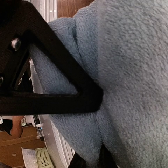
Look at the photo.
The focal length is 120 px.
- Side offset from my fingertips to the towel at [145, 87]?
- 0.023 m to the right or so.
